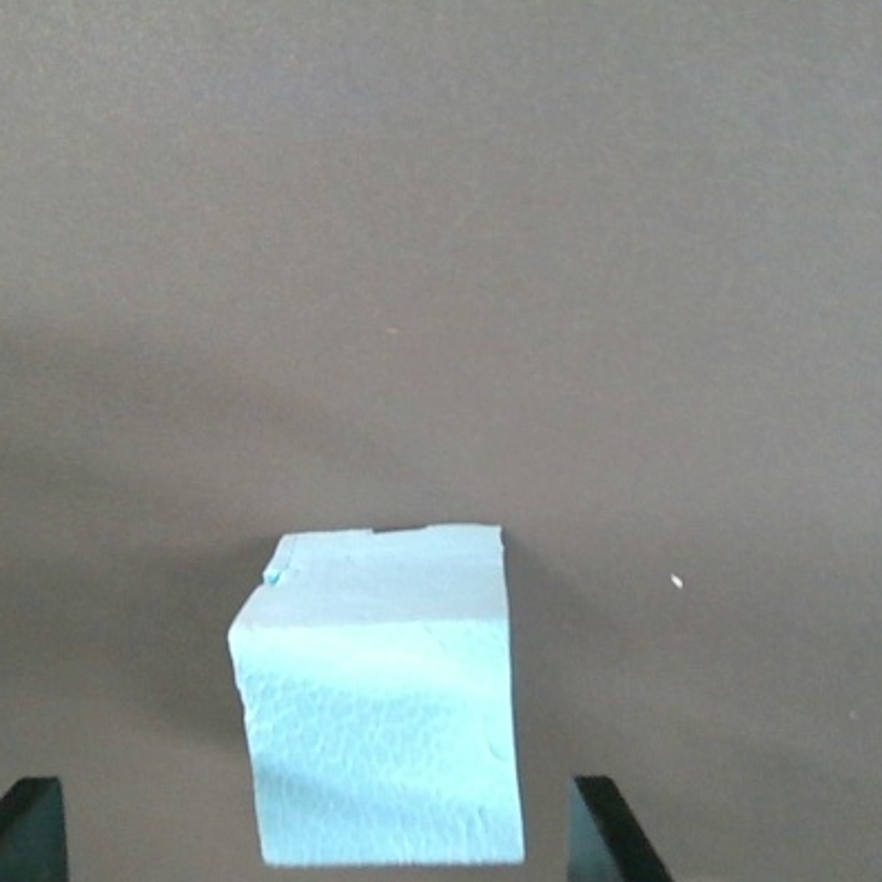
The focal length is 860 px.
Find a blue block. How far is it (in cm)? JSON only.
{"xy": [366, 639], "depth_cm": 17.9}
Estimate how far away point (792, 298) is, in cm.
20.8
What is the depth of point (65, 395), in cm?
23.0
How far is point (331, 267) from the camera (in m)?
0.215
